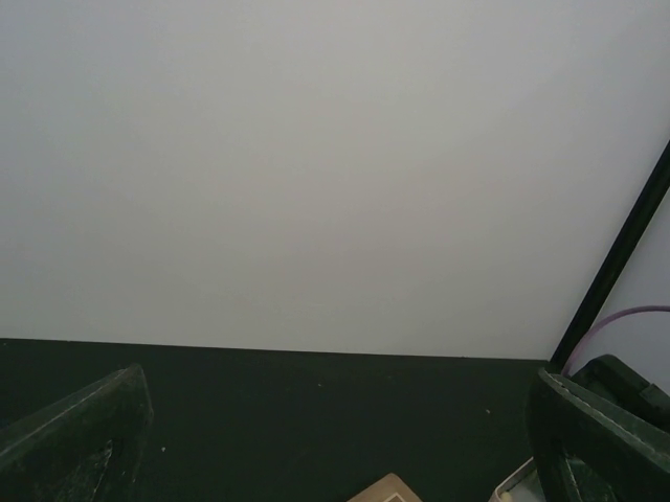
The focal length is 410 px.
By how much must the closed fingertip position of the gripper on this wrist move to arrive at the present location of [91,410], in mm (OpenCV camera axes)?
(-45, -4, -21)

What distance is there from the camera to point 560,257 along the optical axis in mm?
858

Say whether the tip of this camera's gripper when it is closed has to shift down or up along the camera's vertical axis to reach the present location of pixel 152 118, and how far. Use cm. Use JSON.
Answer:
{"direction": "up", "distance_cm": 20.8}

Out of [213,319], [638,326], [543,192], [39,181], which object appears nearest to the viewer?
[39,181]

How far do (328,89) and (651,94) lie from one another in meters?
0.622

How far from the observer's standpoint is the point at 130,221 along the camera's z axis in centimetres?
57.2

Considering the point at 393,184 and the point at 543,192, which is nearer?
the point at 393,184

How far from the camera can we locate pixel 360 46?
56.6 cm

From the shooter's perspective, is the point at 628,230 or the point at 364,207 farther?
the point at 628,230

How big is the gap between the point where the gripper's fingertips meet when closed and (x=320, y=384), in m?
0.585

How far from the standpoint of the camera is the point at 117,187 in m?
0.550

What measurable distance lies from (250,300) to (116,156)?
292 mm

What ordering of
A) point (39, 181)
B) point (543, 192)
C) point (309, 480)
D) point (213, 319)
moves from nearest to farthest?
point (309, 480) < point (39, 181) < point (213, 319) < point (543, 192)

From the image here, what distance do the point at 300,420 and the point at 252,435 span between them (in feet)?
0.240

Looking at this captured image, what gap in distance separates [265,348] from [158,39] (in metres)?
0.497

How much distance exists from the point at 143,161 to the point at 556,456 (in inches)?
22.75

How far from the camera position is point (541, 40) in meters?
0.642

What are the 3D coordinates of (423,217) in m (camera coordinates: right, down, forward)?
(0.150, -0.064, 0.713)

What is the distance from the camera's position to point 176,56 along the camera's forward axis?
507mm

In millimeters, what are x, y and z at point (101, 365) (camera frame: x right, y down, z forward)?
(-328, 156, 567)

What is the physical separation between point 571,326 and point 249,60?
2.922ft

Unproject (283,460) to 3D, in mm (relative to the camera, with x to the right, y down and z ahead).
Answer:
(-66, 254, 500)

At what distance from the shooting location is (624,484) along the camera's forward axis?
2.52 inches

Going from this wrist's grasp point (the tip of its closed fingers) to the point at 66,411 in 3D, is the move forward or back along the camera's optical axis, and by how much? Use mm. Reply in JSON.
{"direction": "back", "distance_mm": 26}

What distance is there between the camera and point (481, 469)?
57.2cm

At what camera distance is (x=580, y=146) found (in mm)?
751

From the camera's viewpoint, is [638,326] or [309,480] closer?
[309,480]
